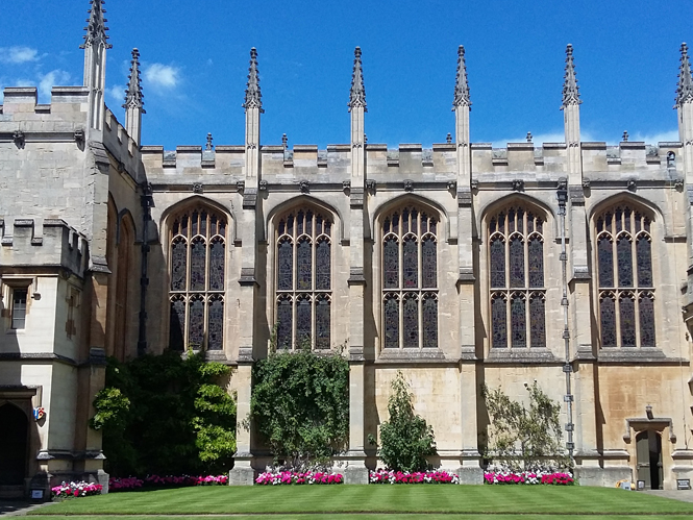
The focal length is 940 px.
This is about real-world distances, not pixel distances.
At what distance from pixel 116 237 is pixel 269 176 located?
16.6 ft

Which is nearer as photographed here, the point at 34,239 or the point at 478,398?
the point at 34,239

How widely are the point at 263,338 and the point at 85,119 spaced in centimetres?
814

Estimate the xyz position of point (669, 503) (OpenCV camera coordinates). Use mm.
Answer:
(6377, 4819, 18342)

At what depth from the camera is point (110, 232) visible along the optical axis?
2713 centimetres

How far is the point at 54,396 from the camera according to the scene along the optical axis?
2252 centimetres

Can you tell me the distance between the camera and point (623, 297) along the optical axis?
93.5 ft

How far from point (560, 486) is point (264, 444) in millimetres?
8645

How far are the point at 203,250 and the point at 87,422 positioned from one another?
7763 millimetres

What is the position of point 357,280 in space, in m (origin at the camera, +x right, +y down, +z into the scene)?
(0.34, 0.62, 28.13)

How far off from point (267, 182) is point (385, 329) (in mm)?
5799

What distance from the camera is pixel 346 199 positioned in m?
29.3

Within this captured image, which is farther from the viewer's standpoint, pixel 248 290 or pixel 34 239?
pixel 248 290

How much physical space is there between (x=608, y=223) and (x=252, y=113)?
11.6 metres

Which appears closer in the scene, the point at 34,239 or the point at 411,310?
the point at 34,239

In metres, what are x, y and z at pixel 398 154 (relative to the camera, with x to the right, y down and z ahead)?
(1.63, -3.29, 29.46)

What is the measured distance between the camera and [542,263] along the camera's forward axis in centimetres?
2899

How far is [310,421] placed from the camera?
91.2 ft

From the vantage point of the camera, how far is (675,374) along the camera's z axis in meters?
27.5

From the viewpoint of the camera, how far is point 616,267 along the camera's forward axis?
28629 mm

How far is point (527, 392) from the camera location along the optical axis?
91.6 feet
